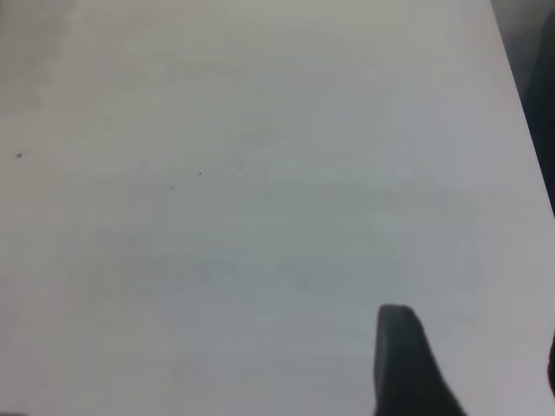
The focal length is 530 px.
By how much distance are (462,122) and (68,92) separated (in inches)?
16.55

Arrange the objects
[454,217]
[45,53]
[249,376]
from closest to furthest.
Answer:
1. [249,376]
2. [454,217]
3. [45,53]

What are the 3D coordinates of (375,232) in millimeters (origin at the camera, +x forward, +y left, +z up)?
(488, -95, -19)

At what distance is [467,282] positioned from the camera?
0.462 m

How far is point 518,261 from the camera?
47.2 centimetres

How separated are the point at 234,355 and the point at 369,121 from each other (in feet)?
0.919

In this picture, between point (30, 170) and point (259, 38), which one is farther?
point (259, 38)

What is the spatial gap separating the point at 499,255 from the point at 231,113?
11.74 inches

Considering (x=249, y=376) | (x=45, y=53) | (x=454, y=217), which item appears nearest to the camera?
(x=249, y=376)

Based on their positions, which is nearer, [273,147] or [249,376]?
[249,376]

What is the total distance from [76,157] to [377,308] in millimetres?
327

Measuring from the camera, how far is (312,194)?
510mm

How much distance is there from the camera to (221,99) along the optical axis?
1.874ft

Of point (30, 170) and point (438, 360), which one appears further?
point (30, 170)

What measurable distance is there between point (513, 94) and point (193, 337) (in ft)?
1.388

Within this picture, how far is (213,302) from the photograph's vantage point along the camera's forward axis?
454mm

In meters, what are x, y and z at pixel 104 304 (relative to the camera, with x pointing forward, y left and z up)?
(0.452, 0.143, -0.079)

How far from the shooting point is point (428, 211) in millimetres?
500

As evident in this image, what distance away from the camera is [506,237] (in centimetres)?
48.4

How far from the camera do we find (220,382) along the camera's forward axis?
0.419 meters

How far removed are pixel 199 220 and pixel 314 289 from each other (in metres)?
0.126

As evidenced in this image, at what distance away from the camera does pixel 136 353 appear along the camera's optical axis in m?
0.431

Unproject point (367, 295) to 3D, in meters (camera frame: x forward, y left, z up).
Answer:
(0.456, -0.082, -0.072)
